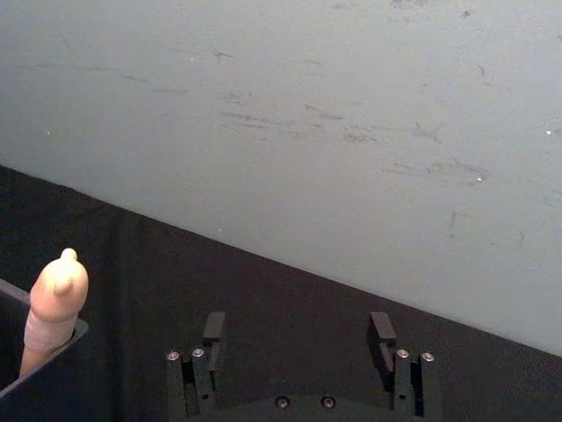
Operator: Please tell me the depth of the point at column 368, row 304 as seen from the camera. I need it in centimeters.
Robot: 36.9 centimeters
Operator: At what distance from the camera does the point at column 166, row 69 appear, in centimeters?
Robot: 40.0 centimeters
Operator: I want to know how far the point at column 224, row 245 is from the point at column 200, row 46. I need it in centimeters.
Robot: 22.4 centimeters
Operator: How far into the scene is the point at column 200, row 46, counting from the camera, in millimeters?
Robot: 375 millimeters
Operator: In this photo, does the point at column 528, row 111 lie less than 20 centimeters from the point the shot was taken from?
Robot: no
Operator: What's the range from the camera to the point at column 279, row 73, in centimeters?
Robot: 35.5 centimeters
